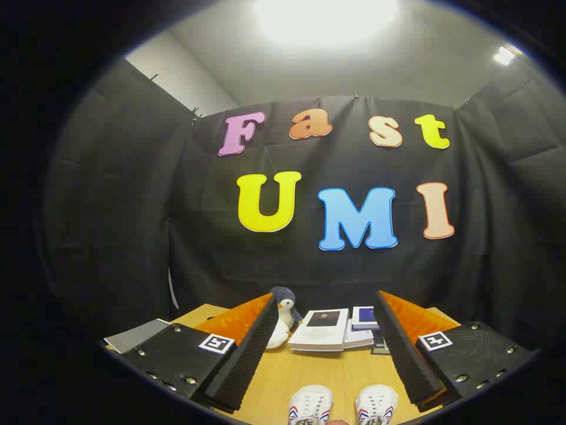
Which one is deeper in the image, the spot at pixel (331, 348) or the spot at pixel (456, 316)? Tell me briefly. The spot at pixel (456, 316) lies farther out.
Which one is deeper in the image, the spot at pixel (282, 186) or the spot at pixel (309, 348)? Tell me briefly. The spot at pixel (282, 186) lies farther out.
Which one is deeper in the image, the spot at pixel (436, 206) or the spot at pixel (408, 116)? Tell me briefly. The spot at pixel (408, 116) lies farther out.
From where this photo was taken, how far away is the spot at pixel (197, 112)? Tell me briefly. Looks like 131.3 cm.
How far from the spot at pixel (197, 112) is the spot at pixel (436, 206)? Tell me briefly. approx 185.6 cm
